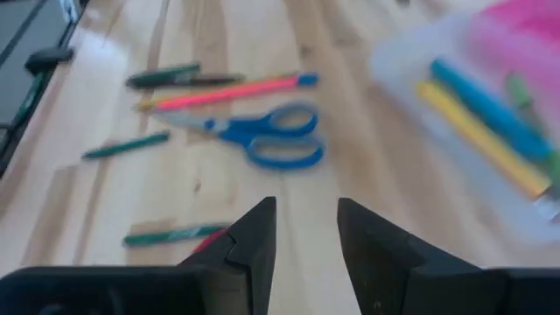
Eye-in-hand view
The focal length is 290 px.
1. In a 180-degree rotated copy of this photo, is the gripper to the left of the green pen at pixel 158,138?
Yes.
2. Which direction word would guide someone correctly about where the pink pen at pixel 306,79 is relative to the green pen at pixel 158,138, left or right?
Right.
